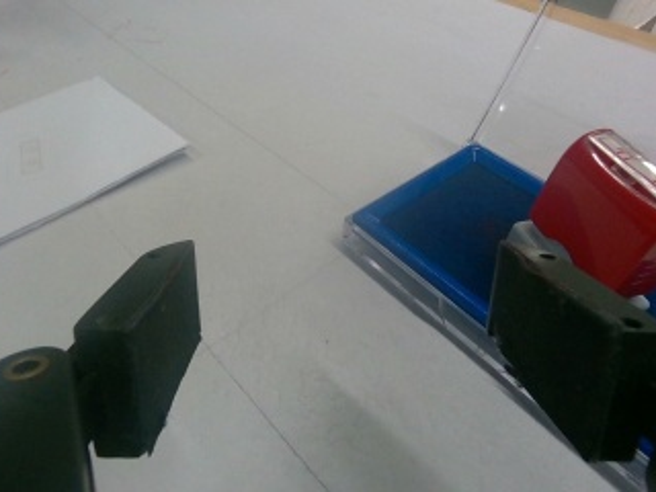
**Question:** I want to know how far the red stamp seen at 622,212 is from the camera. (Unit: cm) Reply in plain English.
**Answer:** 12.9 cm from the camera.

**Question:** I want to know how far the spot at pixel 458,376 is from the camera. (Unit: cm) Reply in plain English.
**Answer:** 15.7 cm from the camera.

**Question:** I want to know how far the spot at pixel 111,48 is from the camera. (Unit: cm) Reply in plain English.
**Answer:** 31.6 cm from the camera.

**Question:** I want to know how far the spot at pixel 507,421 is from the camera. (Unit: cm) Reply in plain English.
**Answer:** 14.7 cm from the camera.

